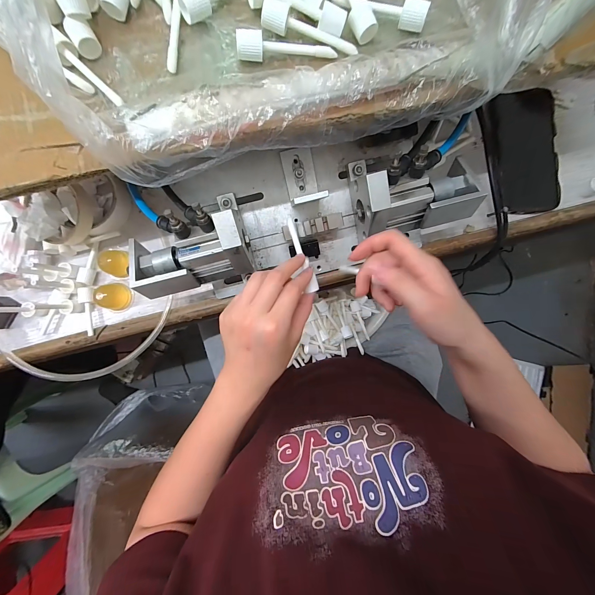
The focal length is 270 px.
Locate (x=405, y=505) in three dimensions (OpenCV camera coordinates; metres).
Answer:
(0.075, 0.146, 0.187)

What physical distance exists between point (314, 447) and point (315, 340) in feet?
0.859

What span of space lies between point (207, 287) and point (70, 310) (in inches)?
7.06

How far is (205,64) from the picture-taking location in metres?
0.223

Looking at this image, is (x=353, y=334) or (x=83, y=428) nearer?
(x=353, y=334)

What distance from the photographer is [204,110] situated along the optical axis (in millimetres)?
211

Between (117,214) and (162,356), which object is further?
(162,356)

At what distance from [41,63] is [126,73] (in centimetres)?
7.2

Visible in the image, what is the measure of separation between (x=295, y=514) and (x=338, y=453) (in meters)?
0.054

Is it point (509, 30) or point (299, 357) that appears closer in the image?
point (509, 30)

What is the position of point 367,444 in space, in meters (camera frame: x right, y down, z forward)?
(0.058, 0.123, 0.224)

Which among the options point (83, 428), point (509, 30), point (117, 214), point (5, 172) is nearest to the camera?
point (509, 30)

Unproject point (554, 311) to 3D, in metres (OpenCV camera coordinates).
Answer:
(1.147, 0.063, 1.189)

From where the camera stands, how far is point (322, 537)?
0.174 meters

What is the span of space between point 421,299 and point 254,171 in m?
0.233

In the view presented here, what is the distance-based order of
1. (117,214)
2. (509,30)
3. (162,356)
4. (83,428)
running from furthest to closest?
(83,428) → (162,356) → (117,214) → (509,30)

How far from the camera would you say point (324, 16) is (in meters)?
0.213

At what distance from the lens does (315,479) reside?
0.209 m

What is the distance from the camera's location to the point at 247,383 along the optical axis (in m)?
0.247

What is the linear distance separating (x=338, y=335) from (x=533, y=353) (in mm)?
814

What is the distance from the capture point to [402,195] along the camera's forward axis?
274mm

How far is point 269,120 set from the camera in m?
0.209

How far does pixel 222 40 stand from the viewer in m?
0.223
